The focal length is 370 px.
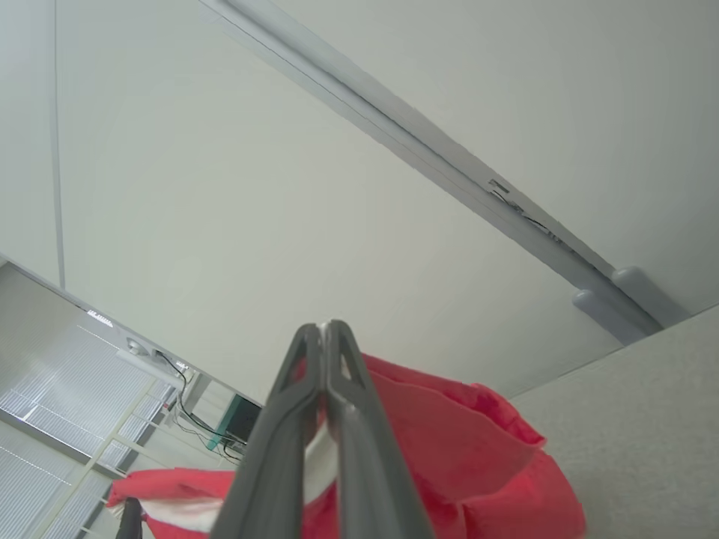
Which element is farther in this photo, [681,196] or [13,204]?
[13,204]

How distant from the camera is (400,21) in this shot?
1.632ft

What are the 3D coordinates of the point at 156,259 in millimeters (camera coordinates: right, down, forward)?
(-503, -27, 879)

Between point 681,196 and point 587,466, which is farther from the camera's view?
point 681,196

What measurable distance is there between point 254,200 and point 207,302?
1.206 ft

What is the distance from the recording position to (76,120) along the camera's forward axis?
2.259ft

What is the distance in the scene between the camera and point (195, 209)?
2.483 feet

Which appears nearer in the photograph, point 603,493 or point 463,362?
point 603,493

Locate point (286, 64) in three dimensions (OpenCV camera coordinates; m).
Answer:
(-0.107, -0.300, 0.554)

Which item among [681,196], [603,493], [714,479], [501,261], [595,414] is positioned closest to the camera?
[714,479]

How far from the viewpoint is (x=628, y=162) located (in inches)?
21.07

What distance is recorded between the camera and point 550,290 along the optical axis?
682 mm

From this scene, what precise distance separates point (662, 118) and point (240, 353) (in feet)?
3.259

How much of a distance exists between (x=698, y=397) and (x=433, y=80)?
456 mm

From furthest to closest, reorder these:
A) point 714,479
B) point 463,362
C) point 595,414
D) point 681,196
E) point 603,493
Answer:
1. point 463,362
2. point 681,196
3. point 595,414
4. point 603,493
5. point 714,479

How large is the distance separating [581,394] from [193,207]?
72.8cm

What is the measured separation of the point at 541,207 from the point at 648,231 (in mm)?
152

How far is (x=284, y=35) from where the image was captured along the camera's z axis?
0.532 meters

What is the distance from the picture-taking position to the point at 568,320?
0.713 metres

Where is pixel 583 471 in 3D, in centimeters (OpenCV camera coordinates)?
(20.3, 18.4, 34.1)

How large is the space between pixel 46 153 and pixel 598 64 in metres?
0.992

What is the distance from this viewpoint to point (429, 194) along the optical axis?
0.629m

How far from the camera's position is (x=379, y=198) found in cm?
65.3
